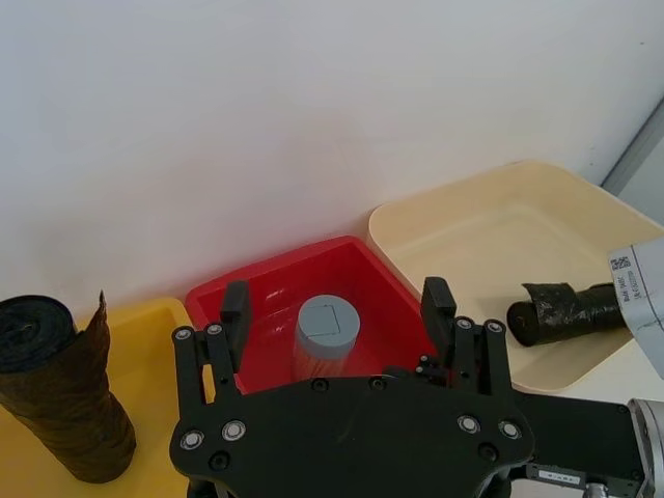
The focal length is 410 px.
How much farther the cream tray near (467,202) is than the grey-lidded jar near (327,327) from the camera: 0.248 m.
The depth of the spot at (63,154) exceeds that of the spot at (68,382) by 0.047 m.
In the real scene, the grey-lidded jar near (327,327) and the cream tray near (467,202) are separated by 0.340 m, point to point.
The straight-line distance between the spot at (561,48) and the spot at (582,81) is 0.107 m.
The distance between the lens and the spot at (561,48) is 0.478 m.
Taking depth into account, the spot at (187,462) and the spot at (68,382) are 0.138 m apart.
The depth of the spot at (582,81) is 0.556 m.
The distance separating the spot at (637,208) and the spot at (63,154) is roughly 1.034 m.
